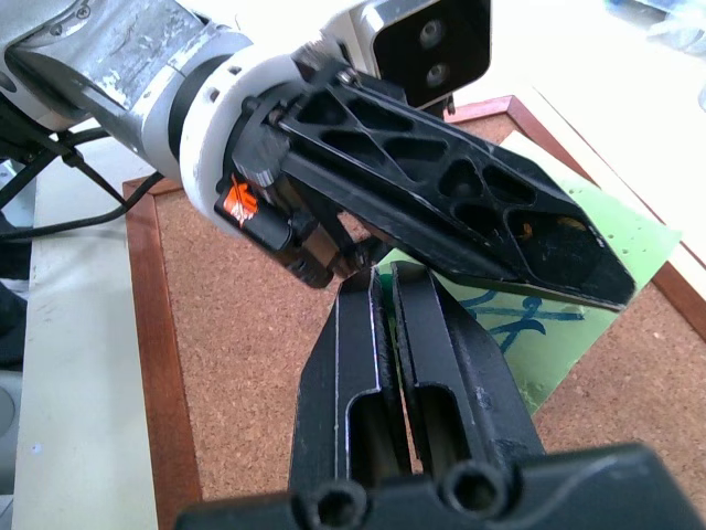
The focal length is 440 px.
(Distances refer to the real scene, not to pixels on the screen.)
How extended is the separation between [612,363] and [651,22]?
332mm

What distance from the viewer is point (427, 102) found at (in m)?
0.144

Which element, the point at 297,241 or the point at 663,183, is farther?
the point at 663,183

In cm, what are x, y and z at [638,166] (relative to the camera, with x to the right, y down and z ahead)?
(22.3, -7.6, 32.9)

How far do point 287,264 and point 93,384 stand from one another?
0.148m

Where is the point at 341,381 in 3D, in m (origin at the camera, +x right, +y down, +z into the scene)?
(-0.001, 0.018, 0.067)

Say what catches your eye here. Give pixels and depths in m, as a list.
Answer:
- green note (597, 322): 0.092 m

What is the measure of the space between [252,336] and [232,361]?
0.016 metres

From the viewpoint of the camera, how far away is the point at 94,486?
184mm

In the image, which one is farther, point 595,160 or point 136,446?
point 595,160

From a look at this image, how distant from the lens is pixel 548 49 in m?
0.397

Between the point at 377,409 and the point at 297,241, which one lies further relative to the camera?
the point at 297,241

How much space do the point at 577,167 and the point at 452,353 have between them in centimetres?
30.4

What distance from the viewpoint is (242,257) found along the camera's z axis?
0.830ft

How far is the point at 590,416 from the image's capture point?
0.213 metres

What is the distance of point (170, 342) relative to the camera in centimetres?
22.0

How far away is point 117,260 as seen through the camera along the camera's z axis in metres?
0.250

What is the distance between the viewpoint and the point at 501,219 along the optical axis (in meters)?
0.086
